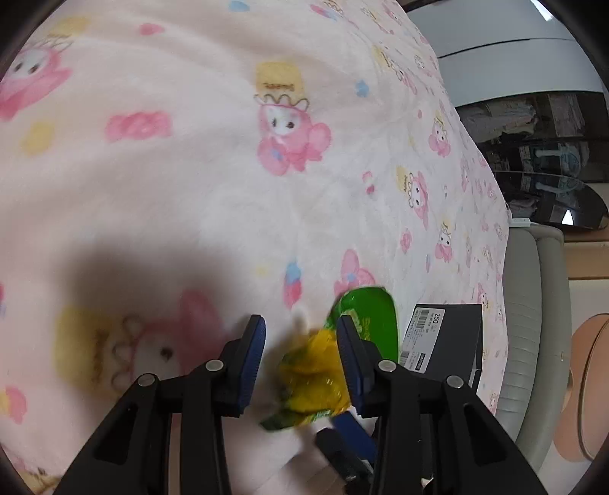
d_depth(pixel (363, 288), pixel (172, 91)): 10.3 cm
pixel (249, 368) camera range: 8.7 cm
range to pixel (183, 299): 11.0 cm
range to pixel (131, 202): 8.8 cm
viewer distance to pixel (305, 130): 18.1 cm
